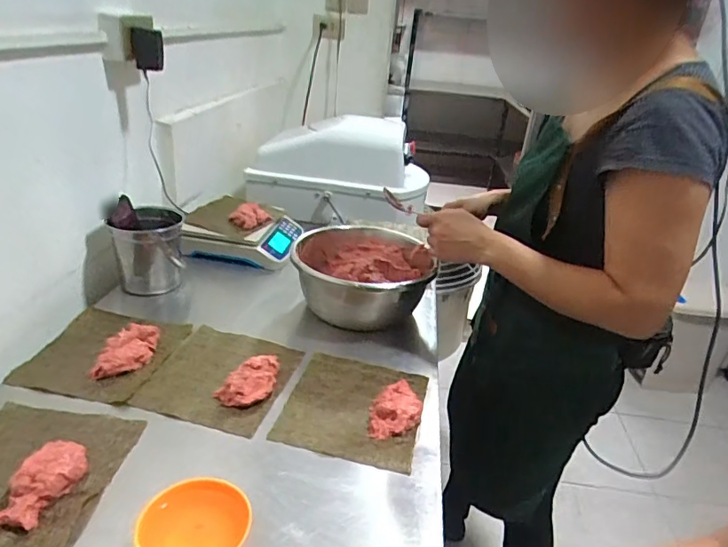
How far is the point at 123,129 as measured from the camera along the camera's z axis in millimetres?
1008

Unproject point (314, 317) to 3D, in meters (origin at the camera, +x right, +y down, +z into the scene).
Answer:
(-0.088, 0.079, 0.918)

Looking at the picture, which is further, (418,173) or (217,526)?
(418,173)

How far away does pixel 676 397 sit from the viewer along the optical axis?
77.89 inches

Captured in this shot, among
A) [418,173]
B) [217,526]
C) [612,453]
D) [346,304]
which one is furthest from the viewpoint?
[612,453]

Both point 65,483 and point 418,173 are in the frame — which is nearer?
point 65,483

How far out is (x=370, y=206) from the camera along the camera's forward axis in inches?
57.80

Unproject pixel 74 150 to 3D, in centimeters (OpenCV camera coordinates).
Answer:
(-51.4, -21.8, 91.0)

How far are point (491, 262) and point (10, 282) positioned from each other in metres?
0.727

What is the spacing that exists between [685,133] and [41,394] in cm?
87.0

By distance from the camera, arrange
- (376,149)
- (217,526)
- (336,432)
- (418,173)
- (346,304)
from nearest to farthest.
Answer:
(217,526) → (336,432) → (346,304) → (376,149) → (418,173)

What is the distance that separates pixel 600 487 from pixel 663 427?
0.529 m

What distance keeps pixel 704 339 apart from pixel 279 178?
5.712ft

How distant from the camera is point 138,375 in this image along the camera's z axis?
74.4 cm

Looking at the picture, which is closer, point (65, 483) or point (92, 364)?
point (65, 483)

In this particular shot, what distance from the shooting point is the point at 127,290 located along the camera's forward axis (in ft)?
3.043

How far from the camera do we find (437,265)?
2.930ft

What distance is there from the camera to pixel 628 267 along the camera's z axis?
63.8 cm

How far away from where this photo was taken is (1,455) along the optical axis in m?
0.590

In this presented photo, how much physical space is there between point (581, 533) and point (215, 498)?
1316mm

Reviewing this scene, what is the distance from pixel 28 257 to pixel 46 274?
42 millimetres

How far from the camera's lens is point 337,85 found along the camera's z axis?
99.73 inches

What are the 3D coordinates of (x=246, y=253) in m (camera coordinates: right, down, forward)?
(-0.248, -0.042, 1.080)
